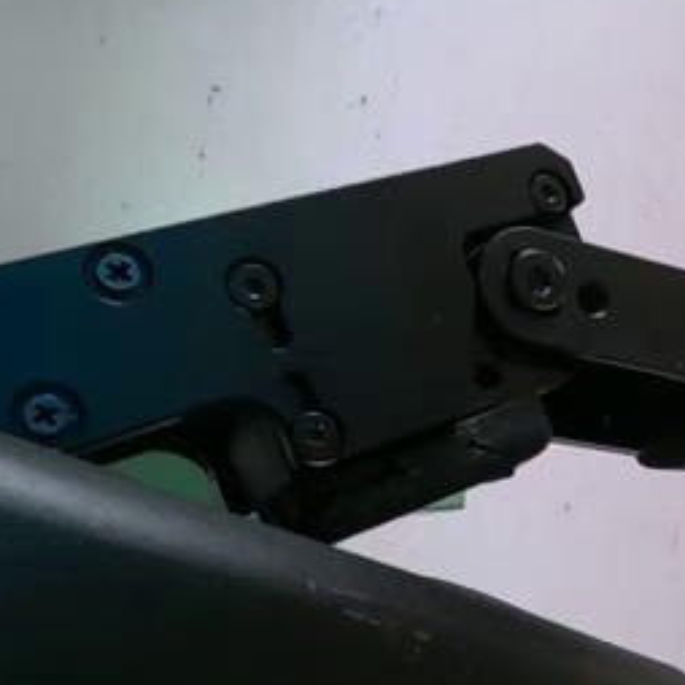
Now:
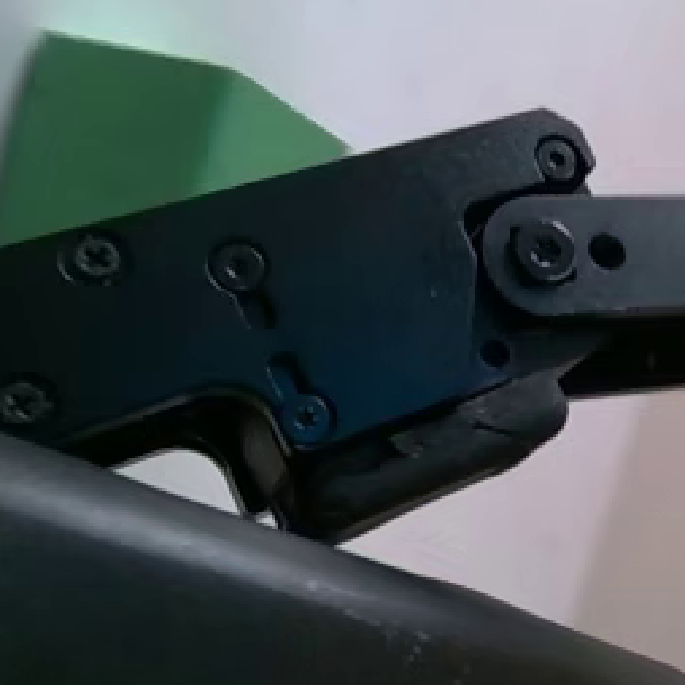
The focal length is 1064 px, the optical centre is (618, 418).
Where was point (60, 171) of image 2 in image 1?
hidden
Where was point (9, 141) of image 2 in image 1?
hidden
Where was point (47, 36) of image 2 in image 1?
hidden
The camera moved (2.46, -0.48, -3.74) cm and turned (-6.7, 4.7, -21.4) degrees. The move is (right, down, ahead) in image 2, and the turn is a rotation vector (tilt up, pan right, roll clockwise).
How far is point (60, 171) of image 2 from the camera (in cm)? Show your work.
Match in image 1: hidden, so can't triangulate
Depth: about 21.0 cm
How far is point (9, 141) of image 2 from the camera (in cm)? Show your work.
Match in image 1: hidden, so can't triangulate
Depth: about 21.5 cm
